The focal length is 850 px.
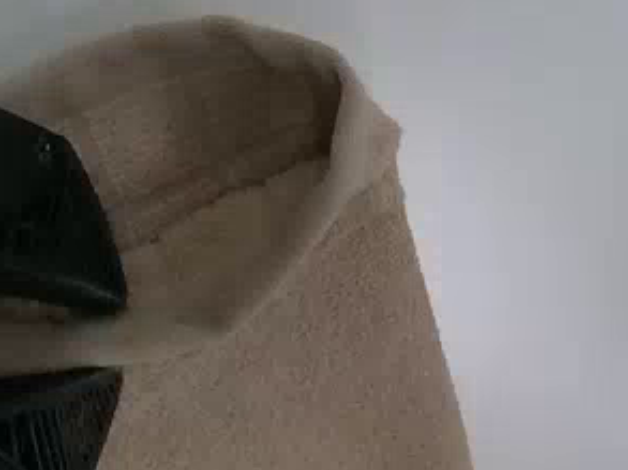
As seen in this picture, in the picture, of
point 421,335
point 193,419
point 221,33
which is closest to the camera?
point 221,33

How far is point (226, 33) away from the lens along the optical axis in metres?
0.211

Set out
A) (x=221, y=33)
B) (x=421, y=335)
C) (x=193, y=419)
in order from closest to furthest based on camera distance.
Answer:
1. (x=221, y=33)
2. (x=193, y=419)
3. (x=421, y=335)

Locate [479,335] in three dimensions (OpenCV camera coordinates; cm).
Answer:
(6.5, 3.9, 32.4)

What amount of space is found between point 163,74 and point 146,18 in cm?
1.3

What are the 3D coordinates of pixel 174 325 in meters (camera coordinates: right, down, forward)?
(-0.035, 0.023, 0.217)

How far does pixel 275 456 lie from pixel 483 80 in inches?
5.52

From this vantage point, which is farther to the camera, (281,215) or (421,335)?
(421,335)

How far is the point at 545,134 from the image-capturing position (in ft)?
1.013

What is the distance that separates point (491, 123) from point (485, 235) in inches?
1.65

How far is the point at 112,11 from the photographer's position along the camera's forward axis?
0.649 feet

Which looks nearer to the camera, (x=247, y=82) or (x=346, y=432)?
(x=247, y=82)

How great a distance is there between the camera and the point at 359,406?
0.929ft

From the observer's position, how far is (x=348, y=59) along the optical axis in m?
0.243

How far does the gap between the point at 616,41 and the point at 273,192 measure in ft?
0.532

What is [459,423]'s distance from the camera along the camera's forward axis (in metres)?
0.310

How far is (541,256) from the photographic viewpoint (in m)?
0.332

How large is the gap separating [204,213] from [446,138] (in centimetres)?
9.2

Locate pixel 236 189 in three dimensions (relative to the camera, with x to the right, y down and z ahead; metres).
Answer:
(-0.020, -0.011, 0.230)

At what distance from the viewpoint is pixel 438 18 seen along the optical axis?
0.849ft

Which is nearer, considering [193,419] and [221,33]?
[221,33]

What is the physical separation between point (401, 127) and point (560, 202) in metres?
0.098

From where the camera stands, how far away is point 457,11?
10.34 inches
